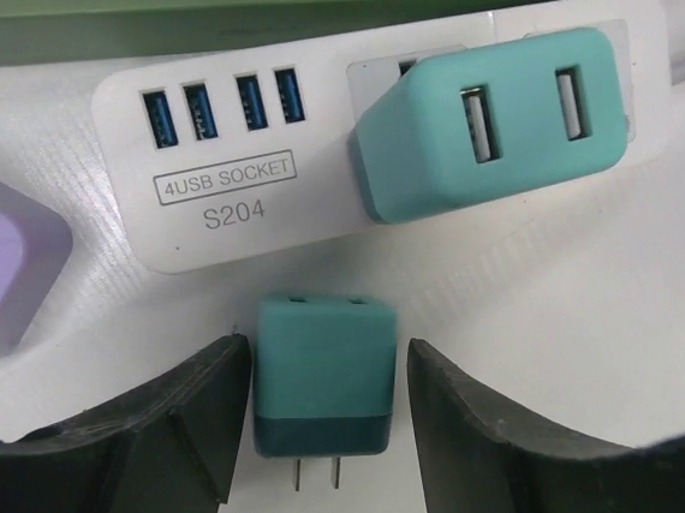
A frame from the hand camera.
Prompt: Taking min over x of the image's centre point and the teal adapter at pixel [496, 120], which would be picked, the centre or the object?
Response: the centre

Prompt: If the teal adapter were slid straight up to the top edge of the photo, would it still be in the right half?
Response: yes

